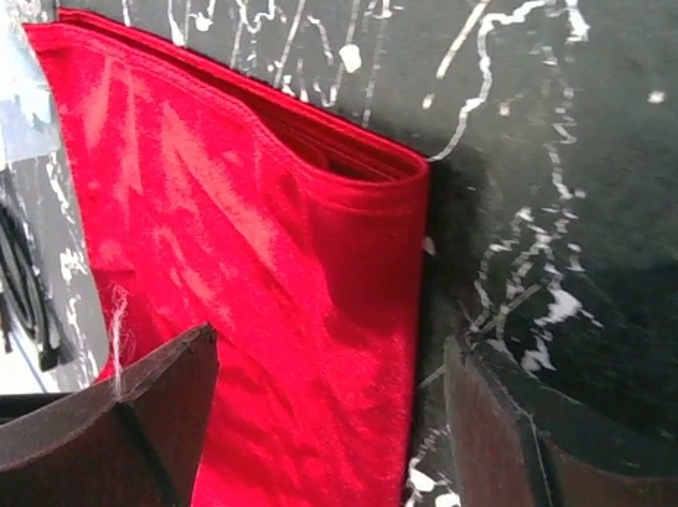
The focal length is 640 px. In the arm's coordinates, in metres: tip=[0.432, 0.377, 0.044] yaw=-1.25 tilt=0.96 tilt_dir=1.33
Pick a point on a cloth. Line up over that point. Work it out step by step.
Cloth: at (251, 202)
Going straight down, the gripper lands at: (380, 319)
Gap right in the picture: about -0.066 m
Gap up in the picture: about 0.013 m
Picture right, in the arm's axes = (cos(yaw), sin(yaw)) = (cos(-1.25), sin(-1.25)) = (0.315, -0.949)
Picture up, in the arm's axes = (-sin(yaw), cos(yaw)) = (0.949, 0.315)
Move = gap right * picture right + gap up * picture up = -0.066 * (0.315, -0.949) + 0.013 * (0.949, 0.315) = (-0.008, 0.067) m
New position = tip + move = (0.432, 0.377) + (-0.008, 0.067) = (0.424, 0.444) m
Distance to move = sqrt((-0.008)^2 + 0.067^2) = 0.067 m
Lined up to begin with (within 0.02 m)? 0.067 >= 0.02, so no
